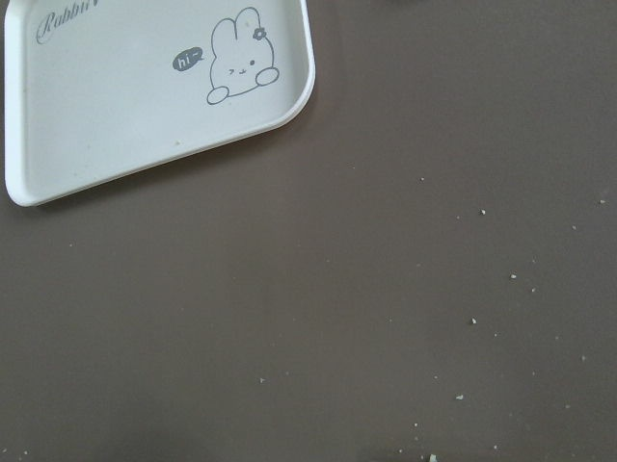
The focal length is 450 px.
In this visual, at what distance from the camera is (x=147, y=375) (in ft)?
1.069

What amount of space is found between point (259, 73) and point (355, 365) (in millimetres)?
203

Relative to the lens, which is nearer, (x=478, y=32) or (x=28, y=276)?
(x=478, y=32)

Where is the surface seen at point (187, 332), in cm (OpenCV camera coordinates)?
(-8.6, 7.3, 31.5)

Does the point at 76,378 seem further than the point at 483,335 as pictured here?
Yes

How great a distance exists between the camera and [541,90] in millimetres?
233

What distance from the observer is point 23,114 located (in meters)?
0.416

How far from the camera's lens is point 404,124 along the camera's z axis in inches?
10.35

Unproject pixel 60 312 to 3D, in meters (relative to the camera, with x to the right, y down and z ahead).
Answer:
(-0.209, 0.069, 0.373)

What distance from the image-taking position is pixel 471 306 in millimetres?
237

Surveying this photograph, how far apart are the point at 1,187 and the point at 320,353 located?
358 millimetres

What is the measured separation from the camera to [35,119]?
41.0cm

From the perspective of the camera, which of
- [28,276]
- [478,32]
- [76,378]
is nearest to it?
[478,32]

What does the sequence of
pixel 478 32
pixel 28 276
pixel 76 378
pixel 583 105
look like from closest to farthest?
pixel 583 105 → pixel 478 32 → pixel 76 378 → pixel 28 276

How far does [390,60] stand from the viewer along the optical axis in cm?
27.0

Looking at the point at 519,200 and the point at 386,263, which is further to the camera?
the point at 386,263

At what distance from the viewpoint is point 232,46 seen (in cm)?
32.1

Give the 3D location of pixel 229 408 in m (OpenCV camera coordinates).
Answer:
(-0.052, 0.118, 0.293)

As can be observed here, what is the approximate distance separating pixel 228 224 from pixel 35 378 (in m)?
0.231

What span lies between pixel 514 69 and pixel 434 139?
54mm

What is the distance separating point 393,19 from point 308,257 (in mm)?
155

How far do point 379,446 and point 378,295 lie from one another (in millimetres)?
84

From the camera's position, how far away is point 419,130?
0.259 m
